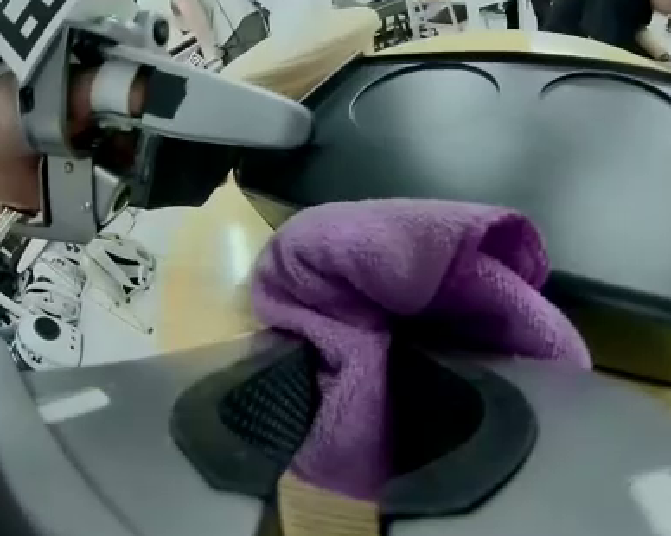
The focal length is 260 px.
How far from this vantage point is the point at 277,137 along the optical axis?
0.354 feet

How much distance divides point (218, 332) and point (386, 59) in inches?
8.65

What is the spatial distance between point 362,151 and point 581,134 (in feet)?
0.31

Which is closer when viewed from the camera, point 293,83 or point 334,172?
point 334,172

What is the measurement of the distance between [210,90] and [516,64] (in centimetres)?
16.0

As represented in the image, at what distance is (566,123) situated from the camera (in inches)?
2.86

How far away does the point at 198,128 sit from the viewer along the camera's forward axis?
0.10 metres

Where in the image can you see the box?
(545, 177)

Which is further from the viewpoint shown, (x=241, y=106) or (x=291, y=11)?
(x=291, y=11)

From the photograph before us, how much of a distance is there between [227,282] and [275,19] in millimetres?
267

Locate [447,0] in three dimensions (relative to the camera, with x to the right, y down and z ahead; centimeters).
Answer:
(73.0, -171.2, 103.4)

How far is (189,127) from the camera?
0.09 m

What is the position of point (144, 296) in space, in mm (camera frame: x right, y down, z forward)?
(-1162, 230, 1472)

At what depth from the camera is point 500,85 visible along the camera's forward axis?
95 mm

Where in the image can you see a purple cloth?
(396, 270)

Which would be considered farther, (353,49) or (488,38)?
(488,38)

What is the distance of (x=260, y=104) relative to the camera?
0.320 ft

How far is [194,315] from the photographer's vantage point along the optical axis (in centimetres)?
19.1

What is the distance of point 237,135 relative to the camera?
0.335ft
